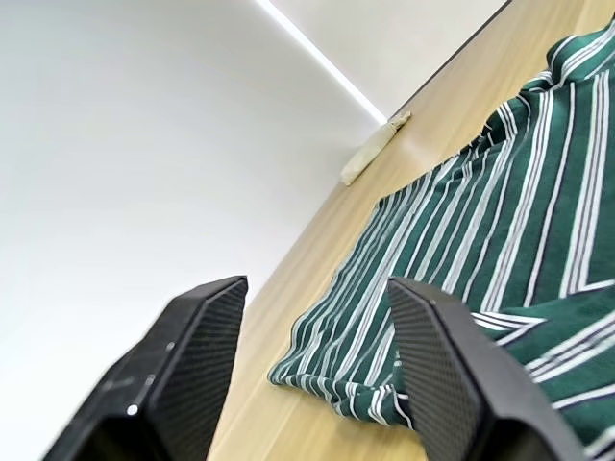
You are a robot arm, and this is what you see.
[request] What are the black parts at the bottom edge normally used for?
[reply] They are gripper fingers, used for grasping and holding objects.
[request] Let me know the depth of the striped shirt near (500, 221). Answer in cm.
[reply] Close to 20.6 cm.
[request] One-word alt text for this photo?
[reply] Fabric
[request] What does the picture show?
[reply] A gripper's two black fingers are in front of a green cloth with white stripes lying on a light wooden surface, with a pale elongated object farther back.
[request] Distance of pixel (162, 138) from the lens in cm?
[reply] Looks like 70.0 cm.
